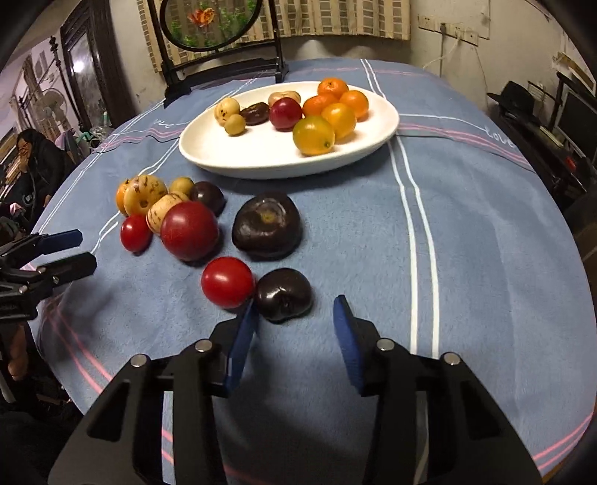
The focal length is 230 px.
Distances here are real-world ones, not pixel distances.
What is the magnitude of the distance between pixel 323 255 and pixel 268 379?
8.2 cm

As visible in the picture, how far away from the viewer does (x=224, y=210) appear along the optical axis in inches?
7.16

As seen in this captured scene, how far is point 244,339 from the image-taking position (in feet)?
0.301

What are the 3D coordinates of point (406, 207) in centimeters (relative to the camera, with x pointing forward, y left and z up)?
(15.8, -8.4, 2.8)

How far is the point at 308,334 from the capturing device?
116 mm

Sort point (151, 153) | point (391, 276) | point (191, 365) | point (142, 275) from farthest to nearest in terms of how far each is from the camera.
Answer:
point (151, 153)
point (142, 275)
point (391, 276)
point (191, 365)

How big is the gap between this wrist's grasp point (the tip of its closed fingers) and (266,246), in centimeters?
4.1

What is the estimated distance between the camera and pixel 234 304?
0.119 meters

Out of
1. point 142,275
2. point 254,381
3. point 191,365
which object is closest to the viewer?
point 191,365

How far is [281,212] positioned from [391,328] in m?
0.096

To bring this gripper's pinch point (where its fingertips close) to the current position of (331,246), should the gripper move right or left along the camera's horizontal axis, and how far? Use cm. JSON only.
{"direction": "right", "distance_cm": 2.2}

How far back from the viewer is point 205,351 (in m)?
0.070

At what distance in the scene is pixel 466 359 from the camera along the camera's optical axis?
0.088m

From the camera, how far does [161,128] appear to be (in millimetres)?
358

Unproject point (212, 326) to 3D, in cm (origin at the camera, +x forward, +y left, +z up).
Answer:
(12.3, 4.9, -4.9)

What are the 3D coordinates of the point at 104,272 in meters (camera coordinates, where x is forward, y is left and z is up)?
(0.158, 0.179, -0.027)

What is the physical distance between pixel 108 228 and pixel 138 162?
124 millimetres

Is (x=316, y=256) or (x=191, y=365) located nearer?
(x=191, y=365)

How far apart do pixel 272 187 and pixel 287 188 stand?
0.043 feet

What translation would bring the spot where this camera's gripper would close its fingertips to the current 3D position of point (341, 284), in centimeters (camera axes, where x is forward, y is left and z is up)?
(0.2, -2.6, 1.3)

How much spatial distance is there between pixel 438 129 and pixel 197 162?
27.7 centimetres

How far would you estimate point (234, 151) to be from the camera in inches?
9.27

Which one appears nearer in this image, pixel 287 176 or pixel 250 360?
pixel 250 360

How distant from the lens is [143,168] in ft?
0.844

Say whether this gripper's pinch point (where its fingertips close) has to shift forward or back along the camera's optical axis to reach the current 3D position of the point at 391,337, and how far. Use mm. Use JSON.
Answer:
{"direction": "back", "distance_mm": 22}
